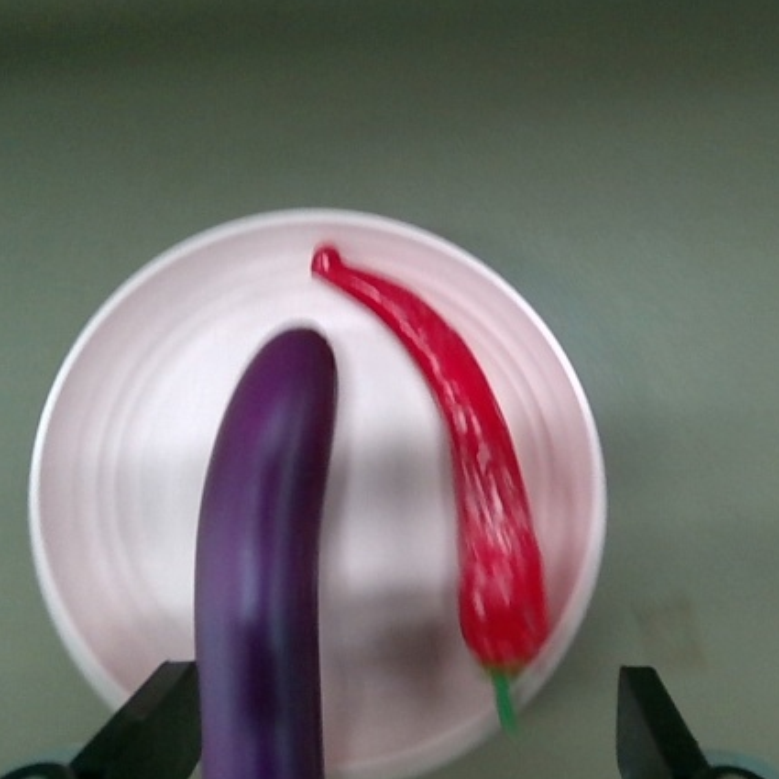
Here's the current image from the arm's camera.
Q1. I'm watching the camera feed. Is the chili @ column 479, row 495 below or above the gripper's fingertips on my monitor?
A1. In the picture, the chili @ column 479, row 495 is above the gripper's fingertips.

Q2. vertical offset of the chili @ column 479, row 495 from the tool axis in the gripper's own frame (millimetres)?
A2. Move the gripper 25mm up.

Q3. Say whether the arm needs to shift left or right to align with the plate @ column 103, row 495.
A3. Easy: left.

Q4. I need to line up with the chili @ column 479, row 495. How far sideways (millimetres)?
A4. Roughly 18mm to the right.

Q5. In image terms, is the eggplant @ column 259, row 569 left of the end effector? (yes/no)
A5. yes

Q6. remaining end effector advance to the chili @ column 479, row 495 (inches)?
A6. 3.4in along the approach axis.

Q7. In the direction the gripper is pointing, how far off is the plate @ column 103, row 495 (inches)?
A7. 3.8in ahead.

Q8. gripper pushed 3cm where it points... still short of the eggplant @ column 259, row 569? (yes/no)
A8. yes

